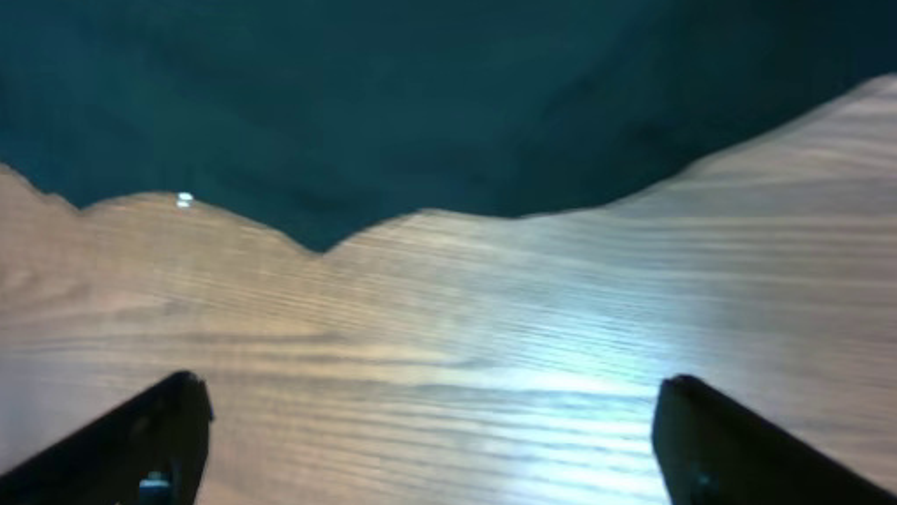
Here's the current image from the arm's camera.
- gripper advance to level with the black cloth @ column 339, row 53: 173 millimeters.
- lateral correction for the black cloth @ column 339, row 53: Left.
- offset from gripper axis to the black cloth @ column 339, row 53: 40 millimeters left and 24 millimeters up.
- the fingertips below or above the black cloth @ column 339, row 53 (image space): Below.
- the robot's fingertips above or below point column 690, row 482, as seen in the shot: Above.
